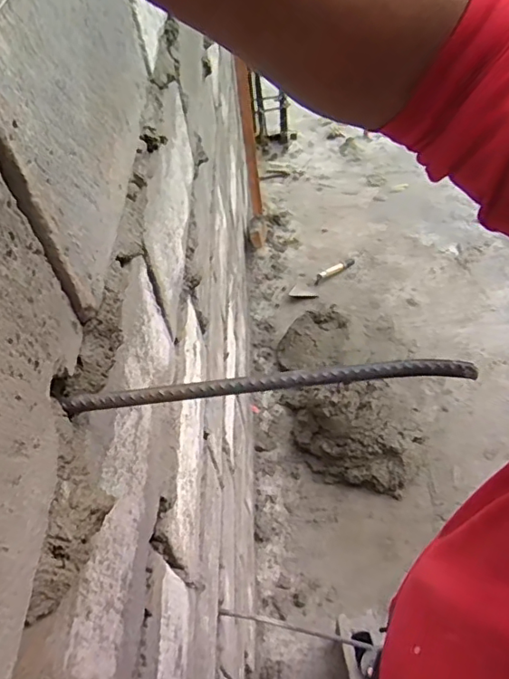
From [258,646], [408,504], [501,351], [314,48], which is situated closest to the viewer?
[314,48]

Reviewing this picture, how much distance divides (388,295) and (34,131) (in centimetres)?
215.0

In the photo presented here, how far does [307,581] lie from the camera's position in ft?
5.42

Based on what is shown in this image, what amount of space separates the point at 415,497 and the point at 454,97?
5.568 feet

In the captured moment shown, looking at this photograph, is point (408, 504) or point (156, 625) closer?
point (156, 625)

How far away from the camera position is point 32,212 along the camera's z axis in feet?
1.05

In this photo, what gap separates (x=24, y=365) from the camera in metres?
0.29

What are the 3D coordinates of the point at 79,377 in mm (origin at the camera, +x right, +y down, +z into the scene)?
(-125, 28, 384)

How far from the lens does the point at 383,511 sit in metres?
1.75

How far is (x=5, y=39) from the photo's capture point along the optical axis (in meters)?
0.30

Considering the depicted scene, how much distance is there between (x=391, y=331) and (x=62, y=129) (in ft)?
6.42

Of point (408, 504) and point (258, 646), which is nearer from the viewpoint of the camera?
point (258, 646)

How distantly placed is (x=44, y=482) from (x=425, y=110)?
288 mm

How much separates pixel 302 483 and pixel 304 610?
0.40 meters

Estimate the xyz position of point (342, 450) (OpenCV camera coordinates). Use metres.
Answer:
(0.291, 0.365, 1.767)

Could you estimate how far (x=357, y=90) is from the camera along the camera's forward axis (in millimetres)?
271

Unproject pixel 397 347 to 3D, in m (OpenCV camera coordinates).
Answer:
(0.556, 0.030, 2.091)

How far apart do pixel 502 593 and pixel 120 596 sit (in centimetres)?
29.3

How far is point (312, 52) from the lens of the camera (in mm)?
255

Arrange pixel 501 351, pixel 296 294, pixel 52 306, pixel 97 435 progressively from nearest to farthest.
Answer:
pixel 52 306, pixel 97 435, pixel 501 351, pixel 296 294

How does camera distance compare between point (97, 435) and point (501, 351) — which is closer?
point (97, 435)

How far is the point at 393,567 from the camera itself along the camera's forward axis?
1635mm

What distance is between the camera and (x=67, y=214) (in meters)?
0.36
